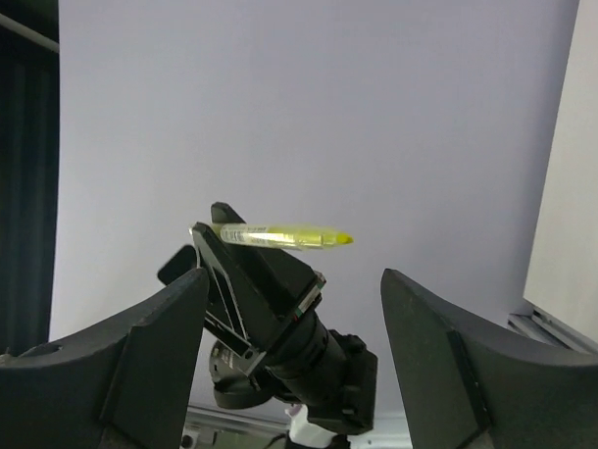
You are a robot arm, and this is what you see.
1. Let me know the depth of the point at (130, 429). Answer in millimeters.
78 millimeters
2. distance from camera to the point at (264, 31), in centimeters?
71.2 centimeters
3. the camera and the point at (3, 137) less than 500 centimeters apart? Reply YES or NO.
YES
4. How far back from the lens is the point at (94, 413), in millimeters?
65 millimeters
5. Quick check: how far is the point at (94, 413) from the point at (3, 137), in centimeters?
260.0 centimeters
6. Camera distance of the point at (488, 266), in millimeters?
690 millimeters
